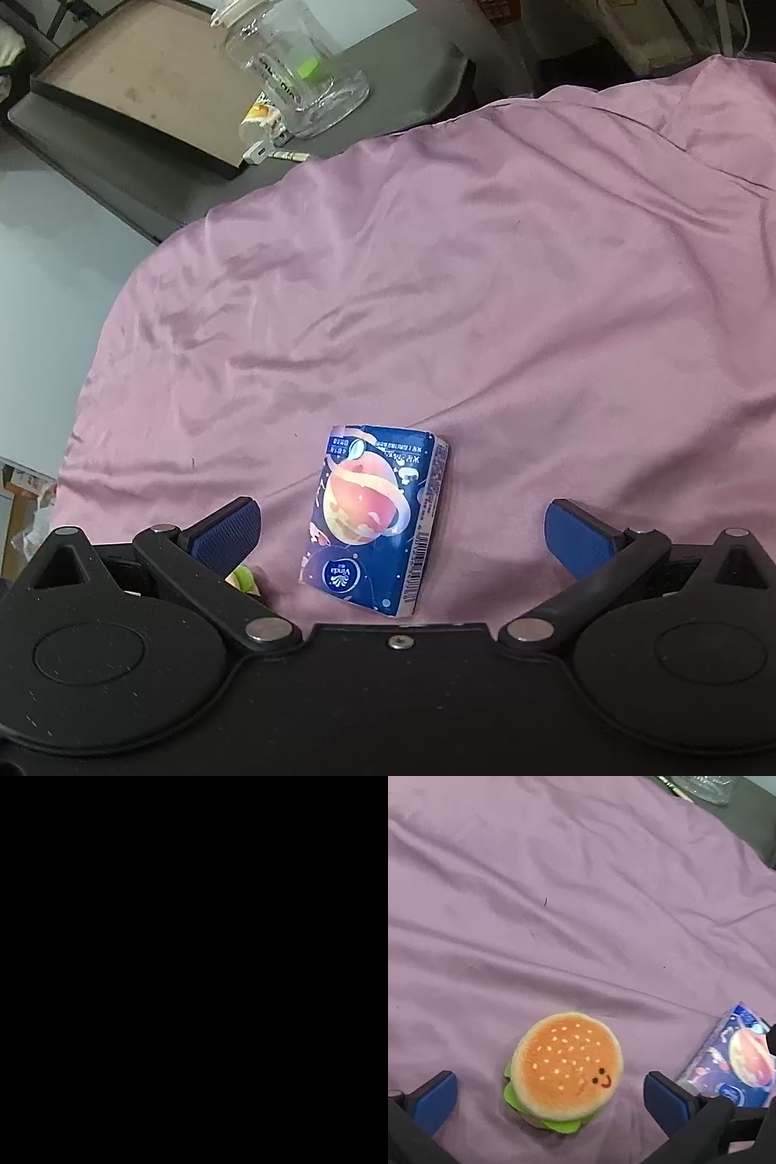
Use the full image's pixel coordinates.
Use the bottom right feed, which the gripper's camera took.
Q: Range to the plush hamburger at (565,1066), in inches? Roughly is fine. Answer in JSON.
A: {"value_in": 5}
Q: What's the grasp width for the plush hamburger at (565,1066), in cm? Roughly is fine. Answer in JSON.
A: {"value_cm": 4}
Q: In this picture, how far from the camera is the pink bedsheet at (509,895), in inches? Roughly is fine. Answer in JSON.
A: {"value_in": 8}
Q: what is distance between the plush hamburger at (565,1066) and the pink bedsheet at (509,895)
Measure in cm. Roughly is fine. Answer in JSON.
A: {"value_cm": 12}
